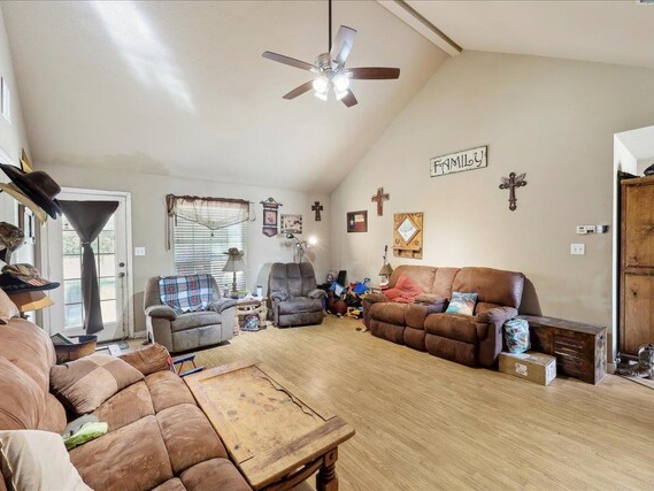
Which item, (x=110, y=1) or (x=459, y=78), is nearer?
(x=110, y=1)

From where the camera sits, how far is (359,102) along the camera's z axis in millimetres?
4483

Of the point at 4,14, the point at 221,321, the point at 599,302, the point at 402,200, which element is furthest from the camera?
the point at 402,200

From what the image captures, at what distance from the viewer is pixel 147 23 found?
9.42 feet

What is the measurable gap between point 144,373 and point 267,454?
139 centimetres

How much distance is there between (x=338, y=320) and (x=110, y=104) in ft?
14.1

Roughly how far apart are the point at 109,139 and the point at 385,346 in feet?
14.3

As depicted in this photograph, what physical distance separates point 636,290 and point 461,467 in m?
2.78

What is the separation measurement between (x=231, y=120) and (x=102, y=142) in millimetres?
1582

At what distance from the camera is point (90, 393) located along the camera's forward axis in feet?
5.90

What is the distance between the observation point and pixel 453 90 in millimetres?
4353

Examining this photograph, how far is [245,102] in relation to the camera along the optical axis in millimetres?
3983

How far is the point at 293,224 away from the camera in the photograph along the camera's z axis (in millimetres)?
6173

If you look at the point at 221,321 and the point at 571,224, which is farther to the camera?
the point at 221,321

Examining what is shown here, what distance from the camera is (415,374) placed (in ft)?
10.5

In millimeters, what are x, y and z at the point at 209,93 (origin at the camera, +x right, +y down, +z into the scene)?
(-1379, -1794, 3723)

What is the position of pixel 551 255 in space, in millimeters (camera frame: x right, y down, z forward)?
(2564, 118, 3466)

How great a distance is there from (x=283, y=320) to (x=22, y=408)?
3.89 m

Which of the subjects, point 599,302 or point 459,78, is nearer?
point 599,302

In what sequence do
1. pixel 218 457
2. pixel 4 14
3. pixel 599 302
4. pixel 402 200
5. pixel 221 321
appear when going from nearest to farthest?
pixel 218 457, pixel 4 14, pixel 599 302, pixel 221 321, pixel 402 200

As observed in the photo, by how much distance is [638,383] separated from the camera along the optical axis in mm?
2839

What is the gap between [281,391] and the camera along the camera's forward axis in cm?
198

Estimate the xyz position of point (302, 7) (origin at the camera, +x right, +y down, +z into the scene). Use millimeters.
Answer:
(-234, -2362, 3095)
